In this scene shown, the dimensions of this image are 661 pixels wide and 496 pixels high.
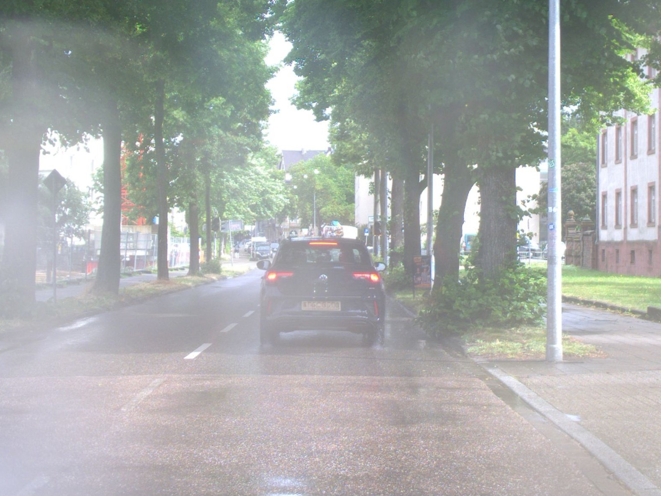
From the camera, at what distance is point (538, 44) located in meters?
21.4

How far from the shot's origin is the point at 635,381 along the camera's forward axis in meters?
14.8

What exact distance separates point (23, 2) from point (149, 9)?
9.79m

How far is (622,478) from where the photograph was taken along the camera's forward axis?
9042mm

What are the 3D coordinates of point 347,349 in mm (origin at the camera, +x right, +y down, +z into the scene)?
(228, 1357, 19666)

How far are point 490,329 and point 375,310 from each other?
96.7 inches

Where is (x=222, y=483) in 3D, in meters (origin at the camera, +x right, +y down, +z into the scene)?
(-0.63, 1.38, 8.58)

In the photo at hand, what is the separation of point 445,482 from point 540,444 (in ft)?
5.95

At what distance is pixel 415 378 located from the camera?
19.5 meters

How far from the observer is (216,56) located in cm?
4052

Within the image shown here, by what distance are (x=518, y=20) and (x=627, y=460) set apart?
41.1 ft

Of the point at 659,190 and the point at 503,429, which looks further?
the point at 659,190

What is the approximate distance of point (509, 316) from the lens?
21.3m

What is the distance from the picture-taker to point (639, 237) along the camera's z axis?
72289mm

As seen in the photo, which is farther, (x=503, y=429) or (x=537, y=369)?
(x=537, y=369)

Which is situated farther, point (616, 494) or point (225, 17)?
point (225, 17)

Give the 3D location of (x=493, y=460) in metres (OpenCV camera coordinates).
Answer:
(1.05, 1.35, 9.33)

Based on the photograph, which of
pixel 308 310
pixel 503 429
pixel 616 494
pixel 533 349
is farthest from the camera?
pixel 308 310

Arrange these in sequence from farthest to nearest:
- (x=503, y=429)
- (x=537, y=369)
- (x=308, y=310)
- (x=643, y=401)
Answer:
(x=308, y=310) > (x=537, y=369) > (x=643, y=401) > (x=503, y=429)

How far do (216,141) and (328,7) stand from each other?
26.0 meters

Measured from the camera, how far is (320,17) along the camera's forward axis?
3750 cm

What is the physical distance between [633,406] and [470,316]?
929 centimetres

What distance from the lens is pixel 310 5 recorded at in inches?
1507
